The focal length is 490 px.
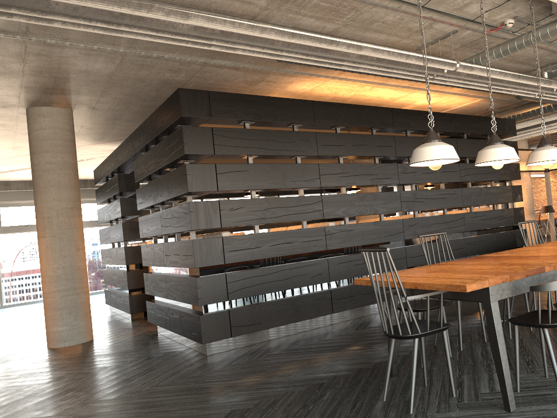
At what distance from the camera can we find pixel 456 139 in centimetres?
705

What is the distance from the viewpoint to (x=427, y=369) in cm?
361

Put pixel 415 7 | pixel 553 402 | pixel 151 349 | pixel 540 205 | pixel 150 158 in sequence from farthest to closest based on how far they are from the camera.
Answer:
pixel 540 205, pixel 150 158, pixel 151 349, pixel 415 7, pixel 553 402

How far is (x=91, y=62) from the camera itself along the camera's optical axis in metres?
5.75

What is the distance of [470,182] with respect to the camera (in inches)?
286

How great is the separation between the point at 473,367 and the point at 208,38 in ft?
10.8

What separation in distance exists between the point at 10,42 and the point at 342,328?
13.7ft

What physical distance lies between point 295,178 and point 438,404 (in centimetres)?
348

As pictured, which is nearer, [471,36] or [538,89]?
[471,36]

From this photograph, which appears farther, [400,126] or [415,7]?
[400,126]

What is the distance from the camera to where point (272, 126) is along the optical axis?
20.0ft

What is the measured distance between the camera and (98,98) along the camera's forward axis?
7.10 metres

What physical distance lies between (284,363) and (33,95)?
4591 mm

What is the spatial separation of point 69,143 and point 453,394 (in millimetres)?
6276

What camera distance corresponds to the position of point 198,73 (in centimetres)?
614

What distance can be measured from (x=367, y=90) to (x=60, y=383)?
16.1 ft

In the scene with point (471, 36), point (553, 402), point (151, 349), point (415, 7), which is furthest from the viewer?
point (151, 349)

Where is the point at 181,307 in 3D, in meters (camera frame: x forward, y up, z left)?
(6.16, -1.13, 1.06)

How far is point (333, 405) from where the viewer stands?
3.27 meters

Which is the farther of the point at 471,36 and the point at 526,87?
the point at 526,87

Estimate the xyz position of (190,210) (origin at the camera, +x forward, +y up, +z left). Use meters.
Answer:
(5.40, -0.02, 0.84)

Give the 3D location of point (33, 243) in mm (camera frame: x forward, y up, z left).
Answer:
(14966, -905, 6018)

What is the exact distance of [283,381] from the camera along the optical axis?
158 inches
